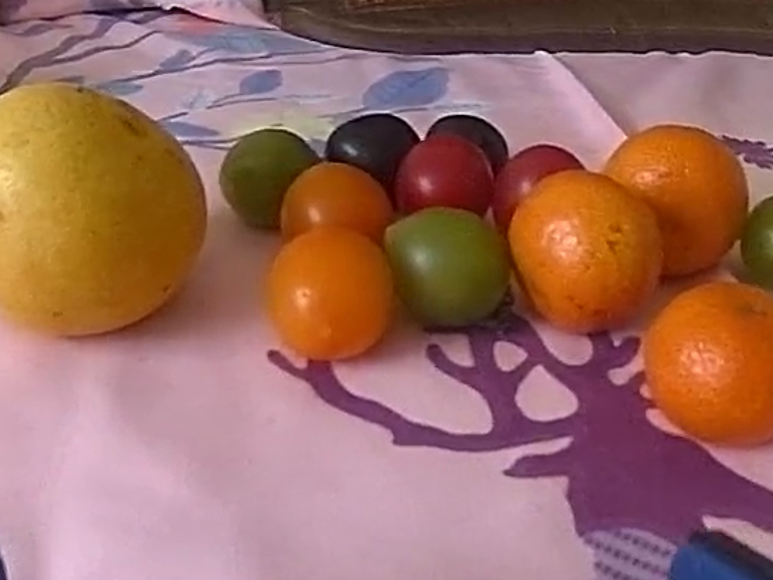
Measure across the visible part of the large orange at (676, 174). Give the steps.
Real size ≈ 3.8 cm
Edges: (649, 128), (724, 254)
Apparent size = √((724 - 649)² + (254 - 128)²) = 147 px
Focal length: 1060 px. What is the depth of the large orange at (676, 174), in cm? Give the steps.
Distance = focal length · real size / apparent size = 1060 · 3.8 / 147 = 27.4 cm
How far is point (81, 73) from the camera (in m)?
0.419
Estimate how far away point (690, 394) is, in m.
0.217
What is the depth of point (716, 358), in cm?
21.5
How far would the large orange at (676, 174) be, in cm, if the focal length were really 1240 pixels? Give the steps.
Distance = focal length · real size / apparent size = 1240 · 3.8 / 147 = 32.1 cm
